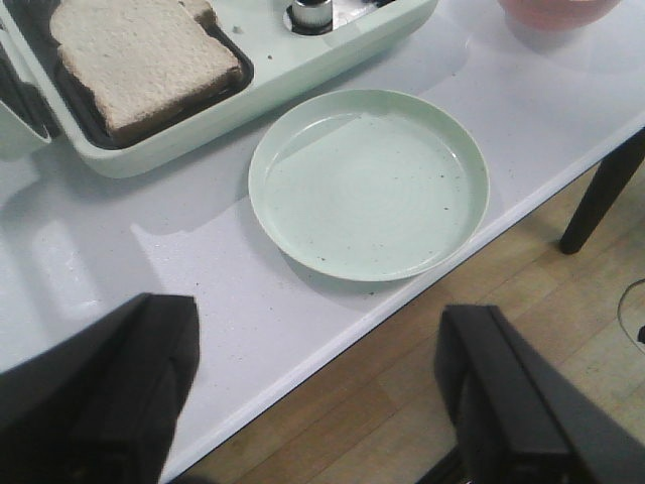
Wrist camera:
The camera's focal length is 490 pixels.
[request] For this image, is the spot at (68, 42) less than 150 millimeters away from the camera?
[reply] no
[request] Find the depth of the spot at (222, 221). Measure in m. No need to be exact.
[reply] The spot at (222, 221) sits about 0.39 meters away.
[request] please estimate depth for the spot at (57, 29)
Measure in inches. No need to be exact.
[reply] Estimated at 15 inches.
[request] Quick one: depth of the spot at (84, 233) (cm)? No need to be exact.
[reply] That's 39 centimeters.
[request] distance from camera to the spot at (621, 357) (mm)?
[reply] It's about 1111 millimeters away.
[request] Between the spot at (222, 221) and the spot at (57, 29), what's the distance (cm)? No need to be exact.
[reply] I get 19 centimeters.
